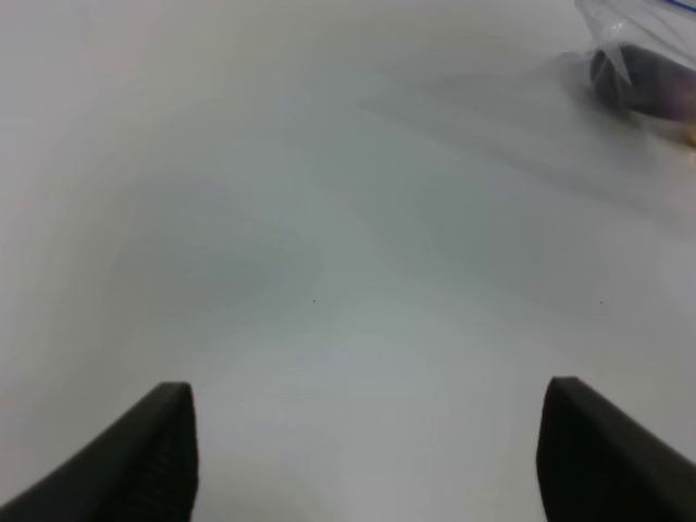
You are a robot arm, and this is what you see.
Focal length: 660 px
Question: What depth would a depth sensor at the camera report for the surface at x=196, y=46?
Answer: 46.1 cm.

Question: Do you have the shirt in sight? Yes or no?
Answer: No.

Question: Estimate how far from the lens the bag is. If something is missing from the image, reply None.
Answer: 44.6 cm.

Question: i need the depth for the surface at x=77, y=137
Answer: 39.6 cm.

